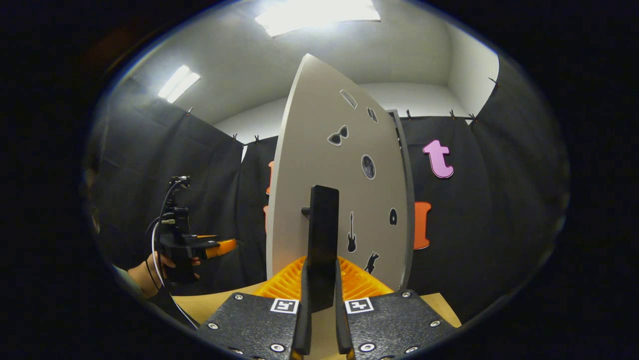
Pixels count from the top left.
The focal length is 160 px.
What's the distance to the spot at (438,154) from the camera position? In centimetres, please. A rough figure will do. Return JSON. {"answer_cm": 61}
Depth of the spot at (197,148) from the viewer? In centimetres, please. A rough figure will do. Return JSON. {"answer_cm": 87}
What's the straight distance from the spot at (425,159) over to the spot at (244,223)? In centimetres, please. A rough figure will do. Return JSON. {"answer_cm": 109}
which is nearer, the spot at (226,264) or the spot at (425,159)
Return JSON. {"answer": "spot at (425,159)"}
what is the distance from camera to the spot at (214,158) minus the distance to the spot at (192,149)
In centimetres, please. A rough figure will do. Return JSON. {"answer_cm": 17}
